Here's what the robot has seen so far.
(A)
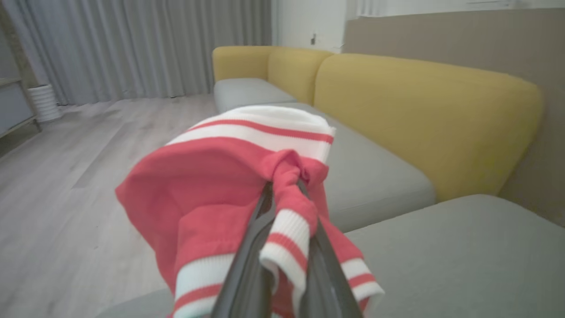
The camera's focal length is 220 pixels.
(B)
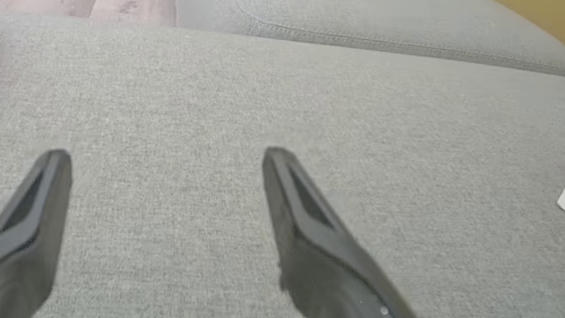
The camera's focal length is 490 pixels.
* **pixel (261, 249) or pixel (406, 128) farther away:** pixel (406, 128)
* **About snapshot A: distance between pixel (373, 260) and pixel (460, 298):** 14.7 centimeters
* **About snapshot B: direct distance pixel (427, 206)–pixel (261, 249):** 10.2 centimeters
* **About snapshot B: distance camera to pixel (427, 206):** 28.3 centimeters
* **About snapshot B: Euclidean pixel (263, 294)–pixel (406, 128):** 18.2 centimeters
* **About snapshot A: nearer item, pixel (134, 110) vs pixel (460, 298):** pixel (460, 298)
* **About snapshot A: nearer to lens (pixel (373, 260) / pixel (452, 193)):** pixel (373, 260)
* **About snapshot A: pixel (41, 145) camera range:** 170.8 centimeters
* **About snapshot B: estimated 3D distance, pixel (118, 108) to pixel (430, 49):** 53.7 centimeters
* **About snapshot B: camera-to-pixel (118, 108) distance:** 28.4 centimeters
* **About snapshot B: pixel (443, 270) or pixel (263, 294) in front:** pixel (263, 294)
